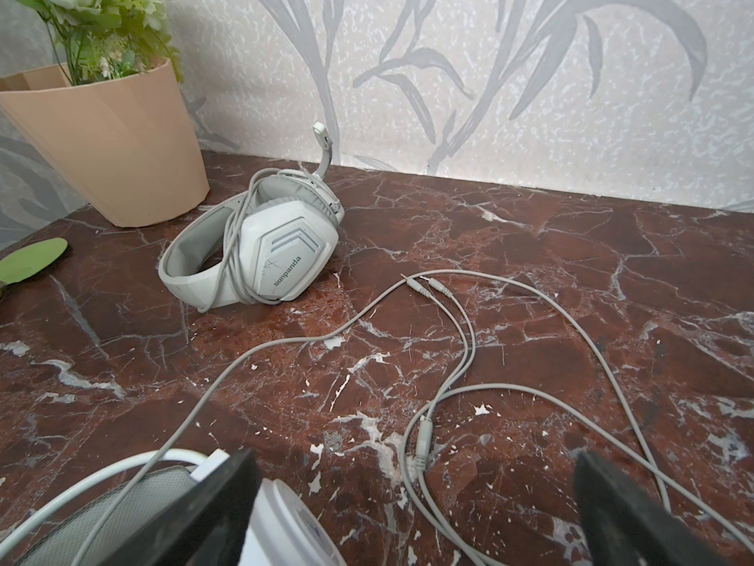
If the robot's other arm moved the greyish-white headphones into line with this gripper, toward which side of the image would it move it?
Right
Does a move to the right take the gripper away from the marble? Return a boolean.
False
To put the marble at the greyish-white headphones, which way in the frame must it move? Answer with up or down.
Up
Would going 10 cm forward take the gripper's fingertips beyond the greyish-white headphones? Return a boolean.
False
Would advancing the gripper 10 cm along its pointing direction carry the fingertips beyond the point level with the marble? Return a boolean.
False
